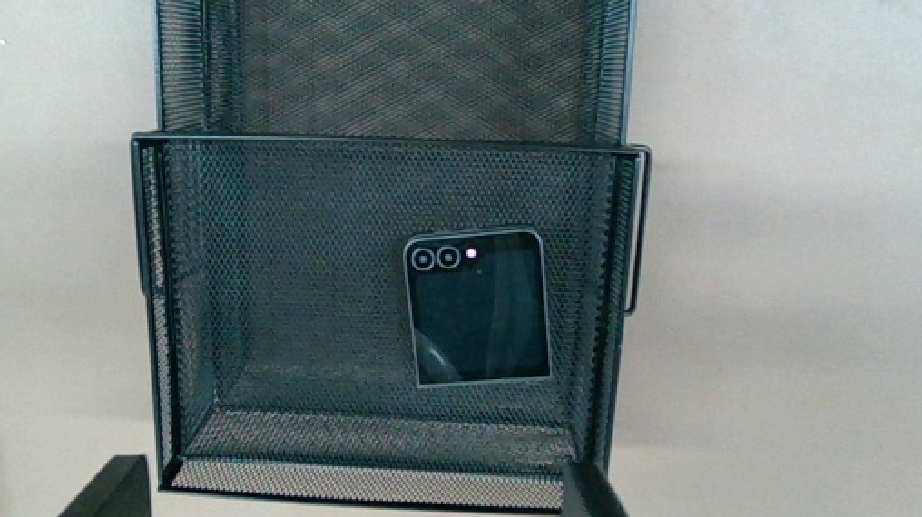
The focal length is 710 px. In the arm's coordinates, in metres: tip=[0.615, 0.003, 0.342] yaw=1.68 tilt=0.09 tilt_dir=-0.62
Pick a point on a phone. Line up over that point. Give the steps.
Phone: pixel (474, 282)
Where the gripper would land: (412, 247)
Error right in the picture ≈ 0.036 m
Error up in the picture ≈ -0.022 m
Picture right, in the arm's axes = (cos(yaw), sin(yaw)) = (cos(1.68), sin(1.68)) = (-0.109, 0.994)
Picture up, in the arm's axes = (-sin(yaw), cos(yaw)) = (-0.994, -0.109)
Move = error right × picture right + error up × picture up = 0.036 × (-0.109, 0.994) + (-0.022) × (-0.994, -0.109) = (0.018, 0.038) m
New position = tip + move = (0.615, 0.003) + (0.018, 0.038) = (0.633, 0.041) m
Distance to move = √(0.018² + 0.038²) = 0.042 m
Lined up before the move (within 0.02 m)? 0.042 ≥ 0.02, so no
